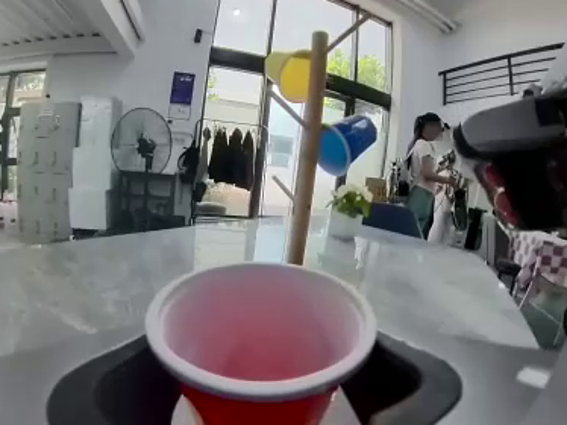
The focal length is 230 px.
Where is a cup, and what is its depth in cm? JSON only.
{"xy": [344, 140], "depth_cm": 25.4}
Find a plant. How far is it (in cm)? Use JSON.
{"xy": [350, 201], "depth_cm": 58.7}
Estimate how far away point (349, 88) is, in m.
3.773
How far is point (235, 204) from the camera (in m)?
3.810
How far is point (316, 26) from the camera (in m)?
3.483
